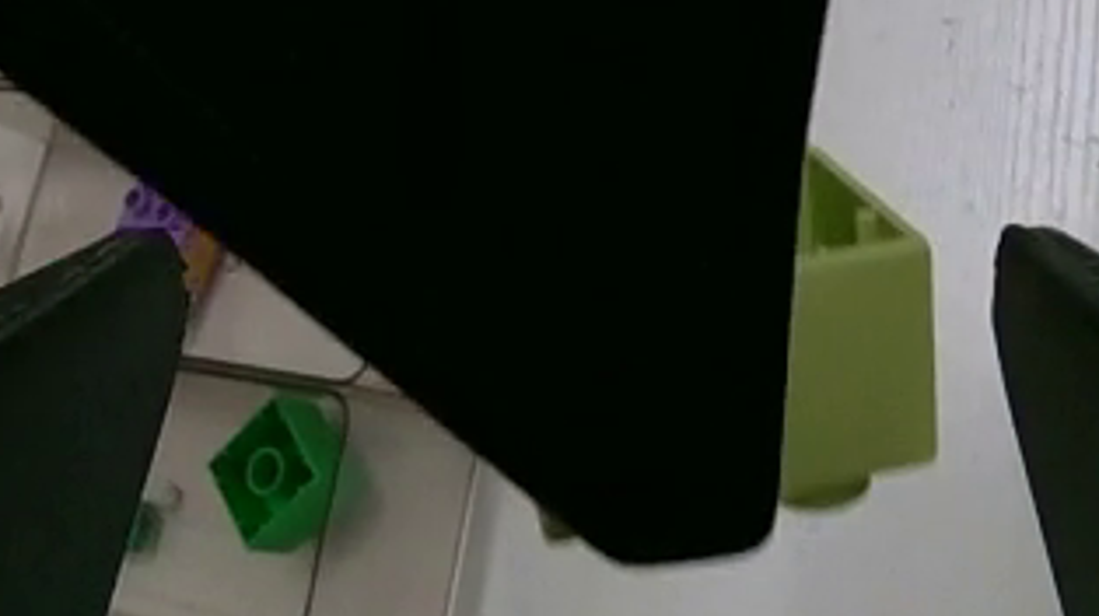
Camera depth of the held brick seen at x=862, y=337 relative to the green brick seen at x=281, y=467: closer.
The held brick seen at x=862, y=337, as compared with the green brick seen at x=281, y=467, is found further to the right in the image.
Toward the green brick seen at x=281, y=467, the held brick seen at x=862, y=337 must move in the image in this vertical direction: down.
